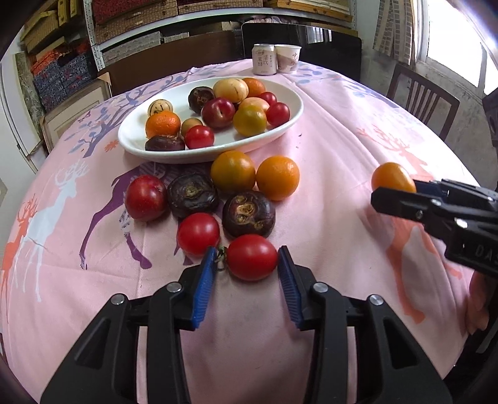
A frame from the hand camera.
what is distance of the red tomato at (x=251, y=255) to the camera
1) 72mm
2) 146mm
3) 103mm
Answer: 3) 103mm
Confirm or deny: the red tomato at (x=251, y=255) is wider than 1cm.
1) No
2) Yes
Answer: 2) Yes
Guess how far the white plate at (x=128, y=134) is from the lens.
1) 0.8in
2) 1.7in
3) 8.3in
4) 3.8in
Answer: 3) 8.3in
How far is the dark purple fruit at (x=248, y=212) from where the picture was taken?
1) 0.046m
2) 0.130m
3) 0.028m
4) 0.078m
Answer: 2) 0.130m
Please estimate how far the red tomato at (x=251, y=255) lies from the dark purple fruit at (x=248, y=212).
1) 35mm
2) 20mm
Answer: 1) 35mm
